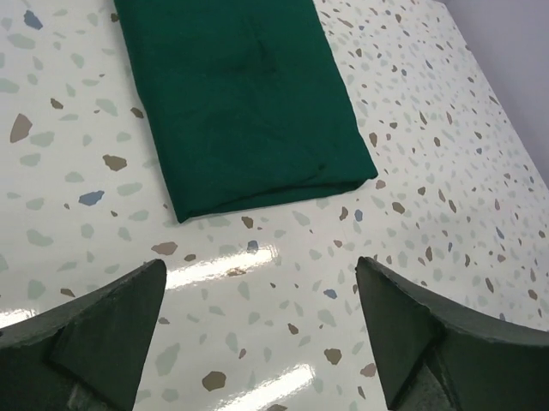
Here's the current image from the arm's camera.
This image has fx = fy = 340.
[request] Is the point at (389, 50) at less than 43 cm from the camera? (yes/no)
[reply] No.
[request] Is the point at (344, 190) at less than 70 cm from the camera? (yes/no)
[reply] Yes.
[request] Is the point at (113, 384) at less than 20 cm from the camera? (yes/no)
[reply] Yes.
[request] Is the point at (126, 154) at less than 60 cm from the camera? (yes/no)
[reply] Yes.
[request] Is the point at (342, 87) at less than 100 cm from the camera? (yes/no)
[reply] Yes.
